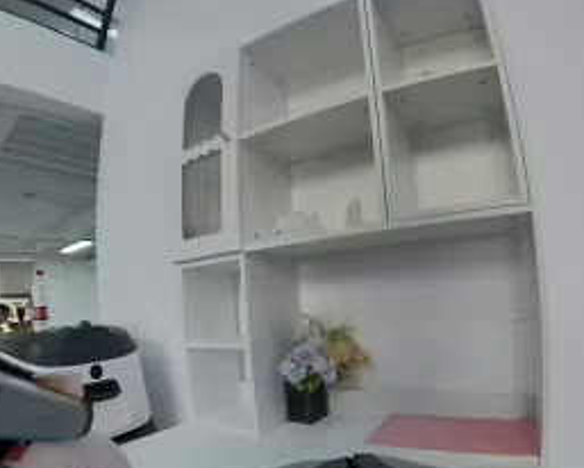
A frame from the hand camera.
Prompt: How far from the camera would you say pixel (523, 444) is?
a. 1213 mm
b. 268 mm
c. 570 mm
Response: c

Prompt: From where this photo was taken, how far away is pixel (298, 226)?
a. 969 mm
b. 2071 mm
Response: a

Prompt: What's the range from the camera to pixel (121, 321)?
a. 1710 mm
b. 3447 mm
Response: a

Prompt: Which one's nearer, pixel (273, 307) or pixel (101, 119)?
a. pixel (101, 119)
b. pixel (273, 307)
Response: b

